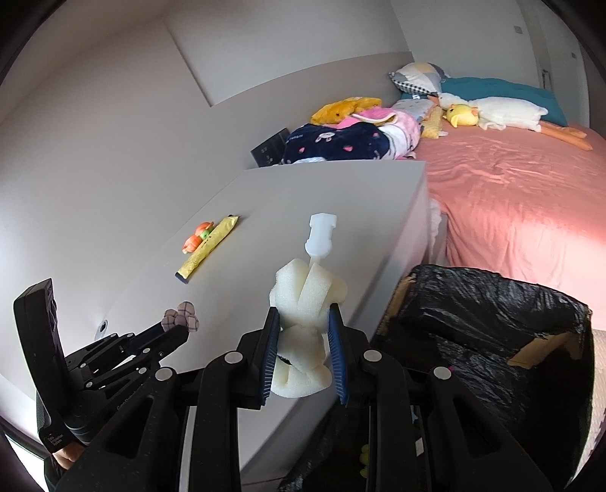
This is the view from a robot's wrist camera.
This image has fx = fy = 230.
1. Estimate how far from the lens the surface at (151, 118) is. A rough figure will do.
386 mm
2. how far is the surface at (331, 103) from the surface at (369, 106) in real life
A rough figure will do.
191 mm
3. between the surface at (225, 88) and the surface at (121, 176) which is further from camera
the surface at (225, 88)
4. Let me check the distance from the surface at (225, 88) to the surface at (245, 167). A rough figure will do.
251 mm
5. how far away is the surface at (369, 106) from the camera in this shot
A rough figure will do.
718 mm
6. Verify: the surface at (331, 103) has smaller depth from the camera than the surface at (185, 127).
no
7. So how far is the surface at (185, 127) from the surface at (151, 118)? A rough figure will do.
95 mm
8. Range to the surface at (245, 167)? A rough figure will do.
625 mm
